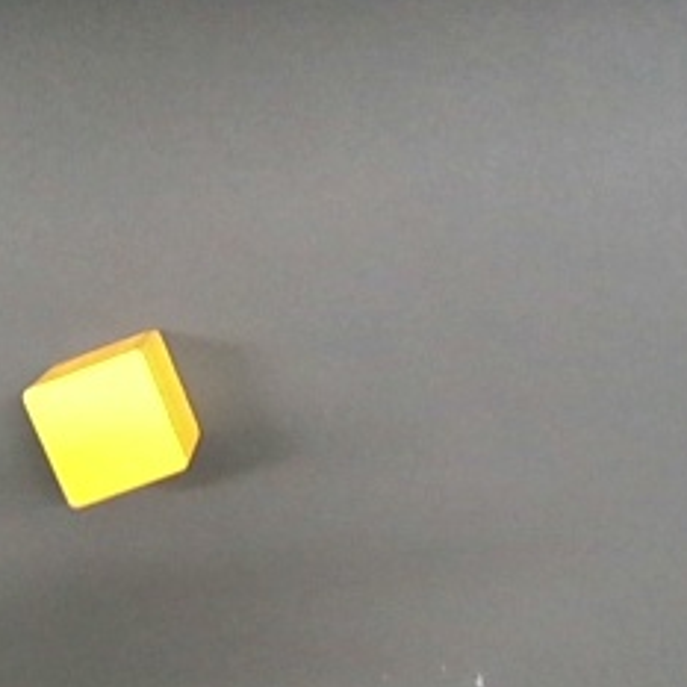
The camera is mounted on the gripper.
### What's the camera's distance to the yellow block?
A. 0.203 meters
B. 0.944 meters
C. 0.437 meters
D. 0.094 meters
C.

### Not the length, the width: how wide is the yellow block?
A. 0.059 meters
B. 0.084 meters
A.

